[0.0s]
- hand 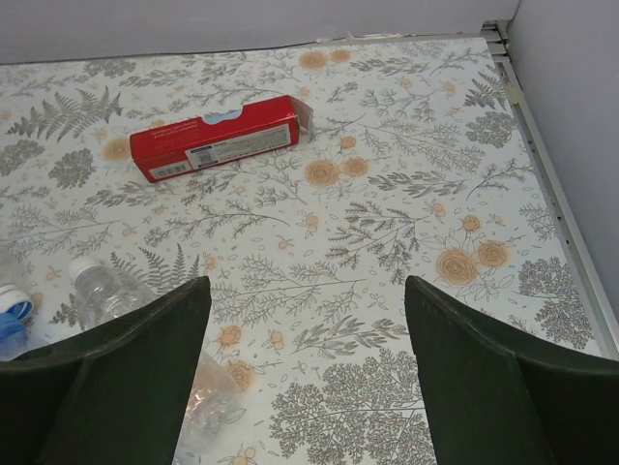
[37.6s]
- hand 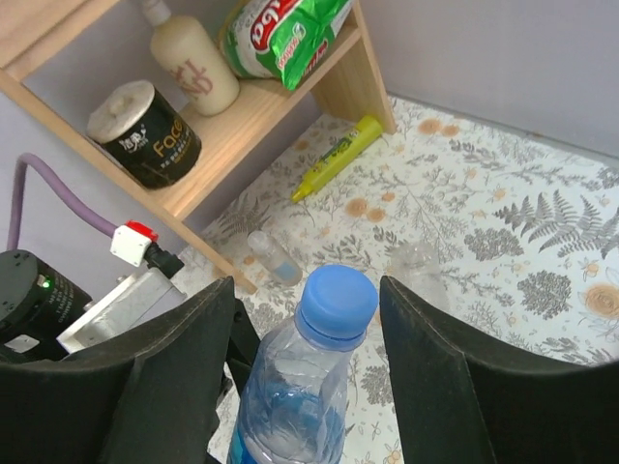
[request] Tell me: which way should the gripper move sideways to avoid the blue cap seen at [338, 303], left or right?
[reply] Left
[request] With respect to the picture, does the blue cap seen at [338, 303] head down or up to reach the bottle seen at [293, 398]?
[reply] Down
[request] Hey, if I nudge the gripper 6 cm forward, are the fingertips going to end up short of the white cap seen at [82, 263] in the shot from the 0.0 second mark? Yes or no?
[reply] Yes
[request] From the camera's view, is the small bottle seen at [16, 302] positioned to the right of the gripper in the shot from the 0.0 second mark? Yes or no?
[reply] No
